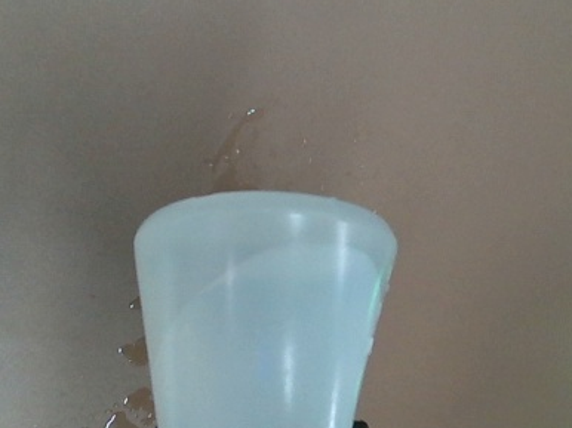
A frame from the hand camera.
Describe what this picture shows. A pale, translucent cup-like object is seen up close against a plain brownish surface with some drops of liquid on it.
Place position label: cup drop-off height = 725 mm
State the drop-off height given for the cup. The drop-off height given for the cup is 725 mm.
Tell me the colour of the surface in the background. The surface is a dull greyish brown.
Along the optical axis, what's the offset from the surface at (x=360, y=154) to the surface at (x=506, y=280) in centimeters? Round it. About 8 cm.
Please tell me the depth of the surface at (x=257, y=128) as seen from the camera. (Unit: centimeters) Round it. About 35 cm.
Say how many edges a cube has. A cube has 12 edges.
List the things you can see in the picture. A translucent cup-like object, liquid drops, a brown surface
depth of the surface at (x=274, y=134)
(Unit: centimeters) Round it. About 35 cm.
Please identify which of the spot at (x=261, y=357) and the surface at (x=341, y=89) is nearest the camera. The spot at (x=261, y=357).
